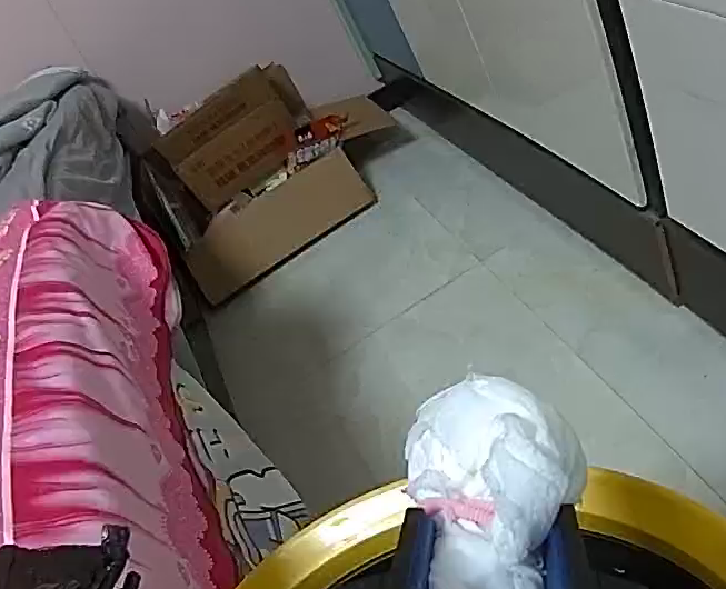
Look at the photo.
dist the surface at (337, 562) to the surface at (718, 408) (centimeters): 72
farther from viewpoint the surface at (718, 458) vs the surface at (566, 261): surface at (566, 261)
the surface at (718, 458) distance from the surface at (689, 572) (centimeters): 65
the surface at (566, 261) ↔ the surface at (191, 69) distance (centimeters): 107
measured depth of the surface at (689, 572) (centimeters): 21
